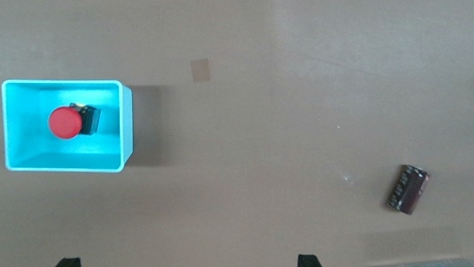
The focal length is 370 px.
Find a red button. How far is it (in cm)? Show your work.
Pixel: (64, 120)
Edges: (49, 122), (81, 122)
Apparent size = 81 - 49 = 32 px
True size ≈ 3.7 cm
Distance from the camera = focal length * true size / apparent size = 370 * 3.7 / 32 = 42.8 cm
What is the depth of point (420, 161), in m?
0.49
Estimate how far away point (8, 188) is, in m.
0.51
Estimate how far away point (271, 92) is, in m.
0.49
